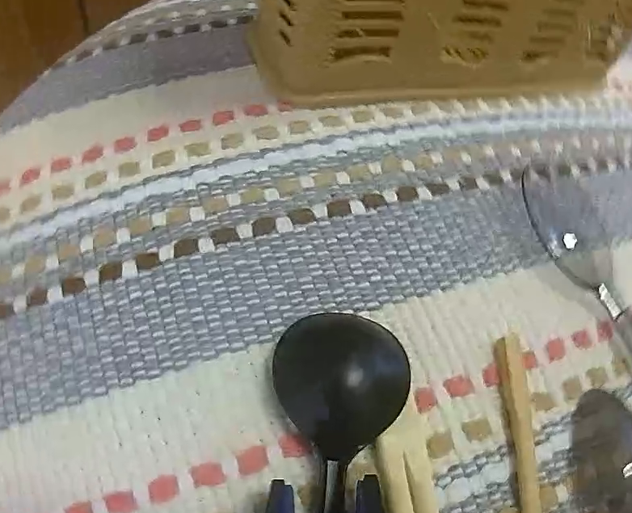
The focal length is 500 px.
measured depth of the black spoon seen at x=339, y=384 ... 12.3 cm.
3D distance between the black spoon seen at x=339, y=384 and the surface at x=148, y=408 ... 5.4 cm.
the surface at x=364, y=31 camera depth ... 17.1 cm.
